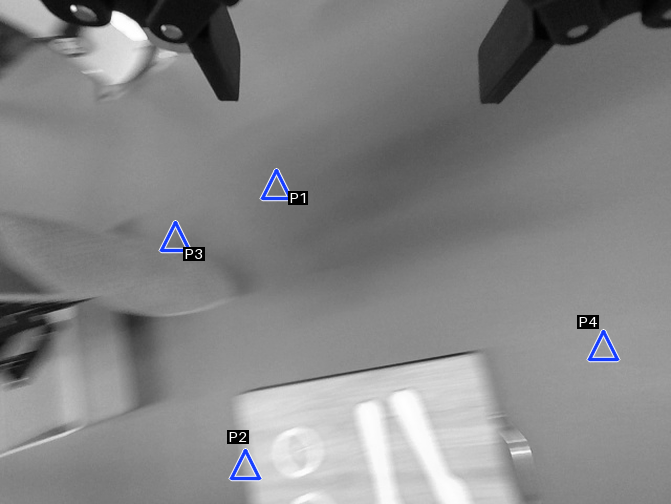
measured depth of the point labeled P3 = 27.0 in.
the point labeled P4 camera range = 15.7 in.
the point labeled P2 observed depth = 22.2 in.
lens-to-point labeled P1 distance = 23.7 in.
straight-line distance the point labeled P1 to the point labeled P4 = 17.7 in.
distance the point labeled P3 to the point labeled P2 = 14.6 in.
